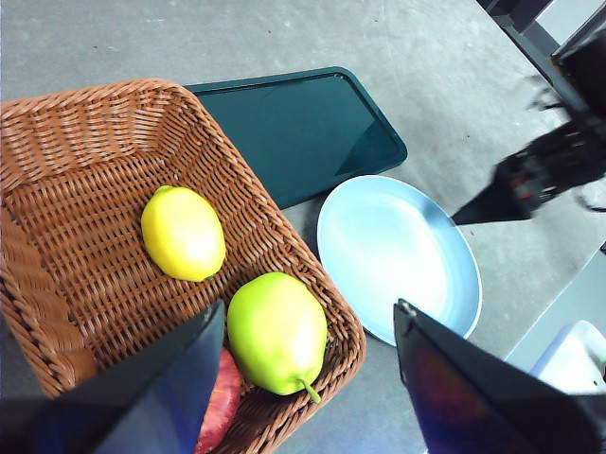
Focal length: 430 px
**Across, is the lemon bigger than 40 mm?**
yes

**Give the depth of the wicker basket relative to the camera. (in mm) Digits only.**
342

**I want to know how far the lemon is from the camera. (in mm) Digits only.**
303

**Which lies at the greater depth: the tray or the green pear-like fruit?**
tray

